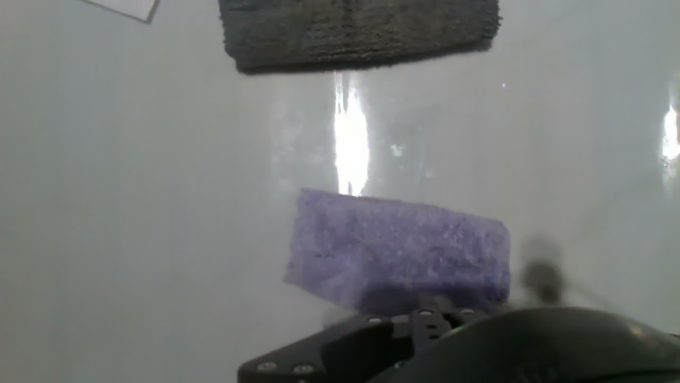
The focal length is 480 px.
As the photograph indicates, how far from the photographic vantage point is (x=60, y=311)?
0.36 metres

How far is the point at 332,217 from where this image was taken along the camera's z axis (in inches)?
12.69

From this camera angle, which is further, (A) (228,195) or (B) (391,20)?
(A) (228,195)

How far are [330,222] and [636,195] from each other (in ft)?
0.74

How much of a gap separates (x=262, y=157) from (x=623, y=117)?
26.8 cm

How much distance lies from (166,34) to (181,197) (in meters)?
0.12

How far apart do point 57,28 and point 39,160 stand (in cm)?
10.2

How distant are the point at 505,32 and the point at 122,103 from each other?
0.961 ft

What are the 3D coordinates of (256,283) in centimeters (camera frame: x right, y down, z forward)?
(-6.7, 6.7, 35.9)

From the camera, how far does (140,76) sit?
367 mm

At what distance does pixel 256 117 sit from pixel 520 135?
0.20m

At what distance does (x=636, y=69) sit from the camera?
35.5cm

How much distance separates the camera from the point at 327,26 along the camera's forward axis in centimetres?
32.6

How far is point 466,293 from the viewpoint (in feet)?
1.05

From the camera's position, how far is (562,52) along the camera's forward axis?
1.172 feet

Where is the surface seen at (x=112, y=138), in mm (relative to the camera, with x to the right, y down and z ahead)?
(-178, -41, 366)

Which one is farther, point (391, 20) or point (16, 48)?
point (16, 48)

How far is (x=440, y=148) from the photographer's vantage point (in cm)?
35.8

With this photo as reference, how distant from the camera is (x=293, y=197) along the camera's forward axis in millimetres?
361

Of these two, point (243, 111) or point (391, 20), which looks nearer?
point (391, 20)

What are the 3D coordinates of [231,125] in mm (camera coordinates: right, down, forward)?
(-88, -52, 364)
